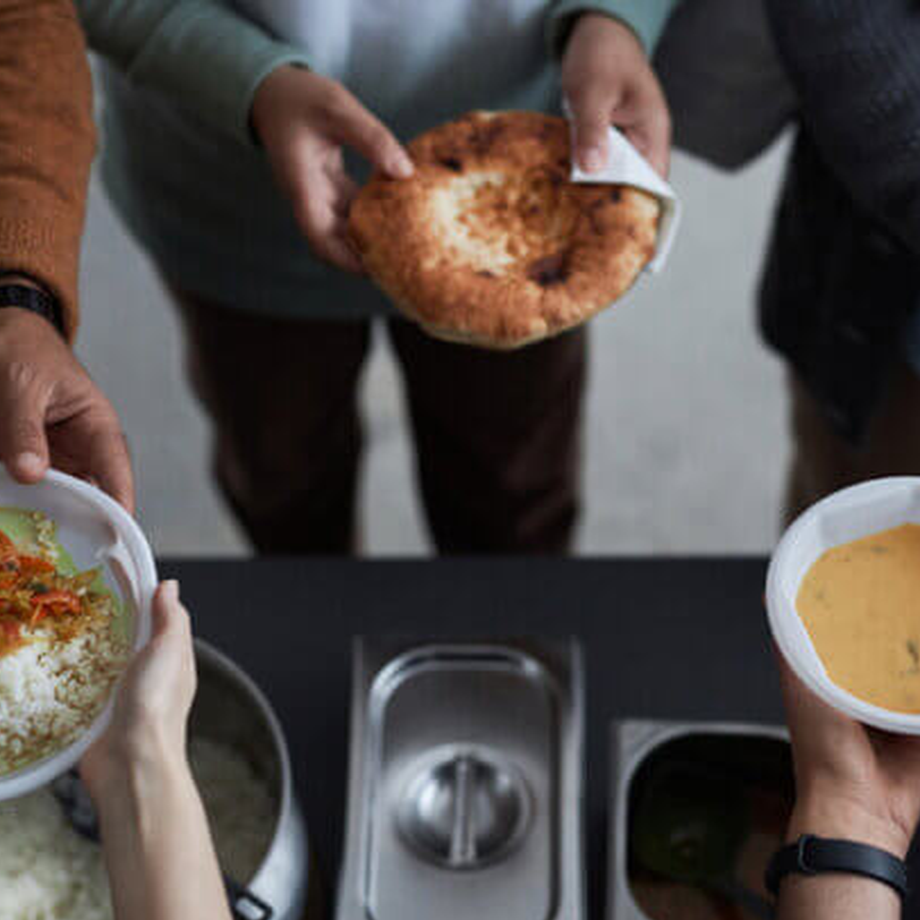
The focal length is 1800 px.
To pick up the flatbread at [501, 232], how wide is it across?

The physical width of the flatbread at [501, 232] comes out to 8.0 inches.

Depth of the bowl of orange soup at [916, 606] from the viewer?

The bowl of orange soup at [916, 606] has a depth from the camera of 38.4 inches.

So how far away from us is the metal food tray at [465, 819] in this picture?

The estimated depth of the metal food tray at [465, 819] from the camera is 42.2 inches.

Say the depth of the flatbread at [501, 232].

From where the picture was taken, the flatbread at [501, 232] is about 48.0 inches away.

